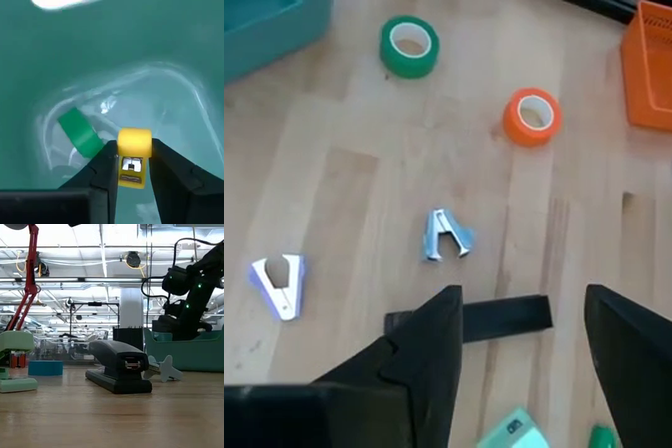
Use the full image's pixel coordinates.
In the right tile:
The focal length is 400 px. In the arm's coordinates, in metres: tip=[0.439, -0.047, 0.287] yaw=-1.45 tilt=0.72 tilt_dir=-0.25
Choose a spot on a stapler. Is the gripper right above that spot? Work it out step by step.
Stapler: pixel (502, 316)
Spot straight below the gripper: (400, 341)
Error right in the picture ≈ 0.080 m
Error up in the picture ≈ 0.020 m
Picture right, in the arm's axes = (cos(yaw), sin(yaw)) = (cos(-1.45), sin(-1.45)) = (0.121, -0.993)
Picture up, in the arm's axes = (-sin(yaw), cos(yaw)) = (0.993, 0.121)
Move = error right · picture right + error up · picture up = 0.080 · (0.121, -0.993) + 0.020 · (0.993, 0.121) = (0.030, -0.077) m
Goal = tip + move = (0.439, -0.047) + (0.030, -0.077) = (0.469, -0.124) m
Length of the move = √(0.030² + (-0.077)²) = 0.083 m
Lined up (within 0.02 m)? 0.083 ≥ 0.02, so no
